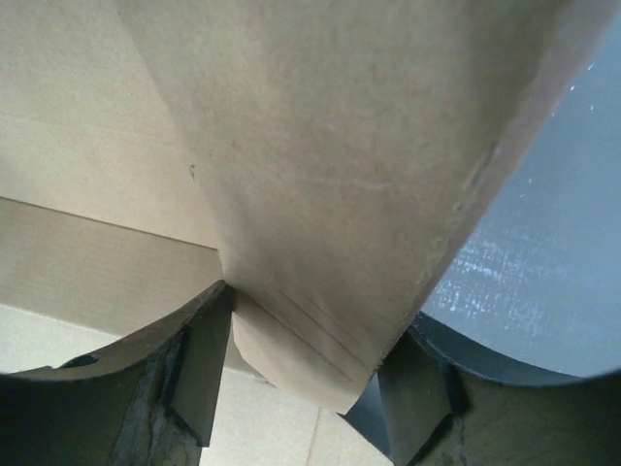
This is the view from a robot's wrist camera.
Q: distance between the surface at (572, 255) and the surface at (237, 432)?
=> 0.20 m
Is the surface at (580, 135) more remote from the camera than the surface at (237, 432)?
=> no
How much further away from here is the surface at (604, 80) than the surface at (467, 160)?
=> 0.12 m
Which of the surface at (114, 235) and the surface at (572, 255) is at the front, depth-wise?
=> the surface at (572, 255)
How much distance separates the camera from the surface at (122, 225)?
=> 0.21 m
how far apart the surface at (122, 225) and the surface at (580, 135)
=> 0.24 m
